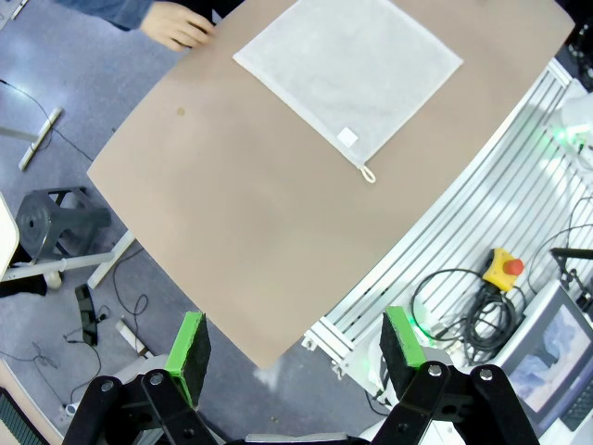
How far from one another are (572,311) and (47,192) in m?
2.12

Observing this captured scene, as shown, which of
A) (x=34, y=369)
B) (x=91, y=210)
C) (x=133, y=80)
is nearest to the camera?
(x=91, y=210)

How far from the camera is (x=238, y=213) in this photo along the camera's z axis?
64.1 centimetres

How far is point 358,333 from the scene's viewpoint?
0.76m

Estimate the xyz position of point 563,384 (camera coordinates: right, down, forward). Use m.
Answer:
(0.737, 0.426, 0.638)

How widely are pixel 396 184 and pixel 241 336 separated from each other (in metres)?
0.42

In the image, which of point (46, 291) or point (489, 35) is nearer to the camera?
point (489, 35)

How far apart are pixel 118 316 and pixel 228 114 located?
1.48 metres

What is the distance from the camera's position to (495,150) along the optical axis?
0.72m

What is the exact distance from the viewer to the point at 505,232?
722mm

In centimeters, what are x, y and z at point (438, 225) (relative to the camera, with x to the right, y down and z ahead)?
(33.3, -0.8, 73.8)

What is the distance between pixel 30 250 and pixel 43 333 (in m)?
0.85

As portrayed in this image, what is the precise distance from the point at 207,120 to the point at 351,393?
1446 mm

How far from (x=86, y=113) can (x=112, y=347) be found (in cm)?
136.7

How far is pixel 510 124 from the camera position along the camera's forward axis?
0.72 m

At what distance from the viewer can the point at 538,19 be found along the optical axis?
1.854 ft

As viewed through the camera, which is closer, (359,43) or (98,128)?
(359,43)

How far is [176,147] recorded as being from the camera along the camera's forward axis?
652 mm

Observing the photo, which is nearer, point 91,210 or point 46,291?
point 91,210

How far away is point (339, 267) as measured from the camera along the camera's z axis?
0.62 m

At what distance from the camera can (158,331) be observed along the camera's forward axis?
5.292 ft

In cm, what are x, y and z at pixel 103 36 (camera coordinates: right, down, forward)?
(-121.7, -121.7, 163.0)

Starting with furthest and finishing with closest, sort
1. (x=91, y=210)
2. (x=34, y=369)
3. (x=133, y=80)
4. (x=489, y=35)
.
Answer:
1. (x=34, y=369)
2. (x=133, y=80)
3. (x=91, y=210)
4. (x=489, y=35)
